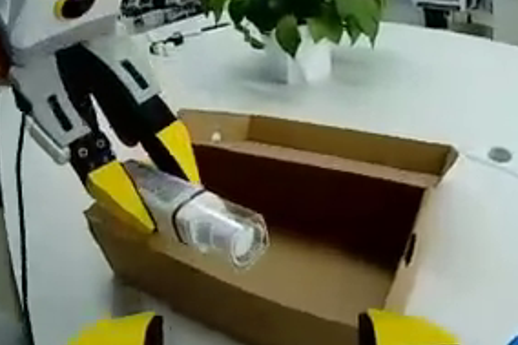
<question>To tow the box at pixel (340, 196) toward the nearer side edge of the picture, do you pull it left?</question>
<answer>No</answer>
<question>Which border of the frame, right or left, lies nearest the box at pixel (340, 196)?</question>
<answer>Right</answer>
